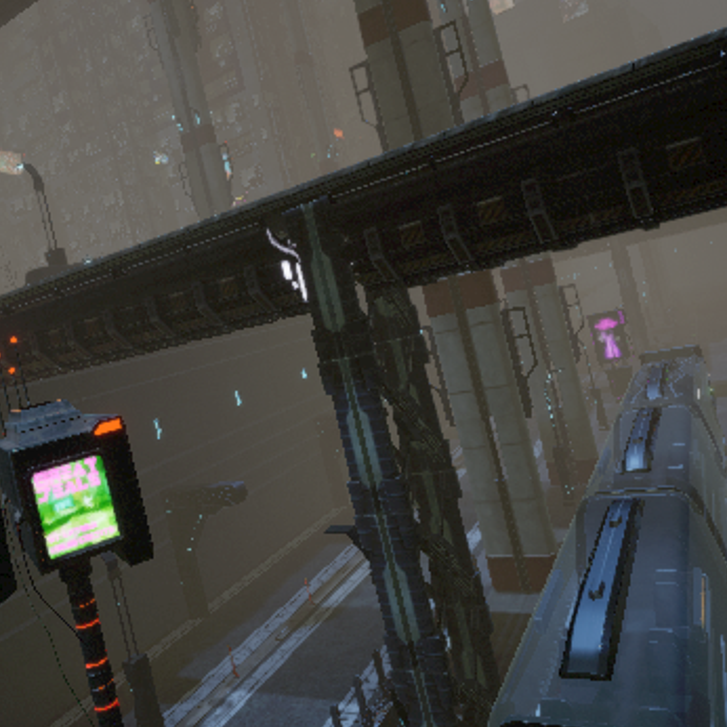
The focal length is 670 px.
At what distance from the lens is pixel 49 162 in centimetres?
6831

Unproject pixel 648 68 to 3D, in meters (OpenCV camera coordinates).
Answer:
(3.72, -3.96, 9.29)

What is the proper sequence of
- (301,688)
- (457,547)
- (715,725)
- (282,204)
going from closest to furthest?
(715,725) < (282,204) < (457,547) < (301,688)

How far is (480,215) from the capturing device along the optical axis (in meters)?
10.9

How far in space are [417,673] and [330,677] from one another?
720cm

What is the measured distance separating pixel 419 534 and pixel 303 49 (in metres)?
49.0

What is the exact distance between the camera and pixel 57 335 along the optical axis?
15328mm

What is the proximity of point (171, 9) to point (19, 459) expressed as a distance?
37.1 metres

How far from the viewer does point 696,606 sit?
434 inches

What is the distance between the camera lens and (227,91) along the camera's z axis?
189ft

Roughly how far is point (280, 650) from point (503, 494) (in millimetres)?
8564

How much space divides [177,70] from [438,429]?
30841 mm

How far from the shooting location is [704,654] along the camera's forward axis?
561 inches

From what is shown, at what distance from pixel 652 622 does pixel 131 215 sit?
5904 centimetres

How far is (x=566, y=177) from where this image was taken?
10.3m

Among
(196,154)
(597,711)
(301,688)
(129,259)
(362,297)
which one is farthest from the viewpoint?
(362,297)

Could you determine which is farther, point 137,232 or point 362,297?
point 137,232

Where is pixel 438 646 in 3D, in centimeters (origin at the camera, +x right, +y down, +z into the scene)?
(126, 511, 1291)

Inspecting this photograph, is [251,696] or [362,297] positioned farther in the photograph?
[362,297]

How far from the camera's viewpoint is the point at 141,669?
17.0m

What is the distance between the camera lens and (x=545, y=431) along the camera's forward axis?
32.0 m

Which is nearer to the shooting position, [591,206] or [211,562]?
[591,206]

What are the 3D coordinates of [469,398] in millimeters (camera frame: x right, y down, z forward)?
(3209, 1020, 22103)
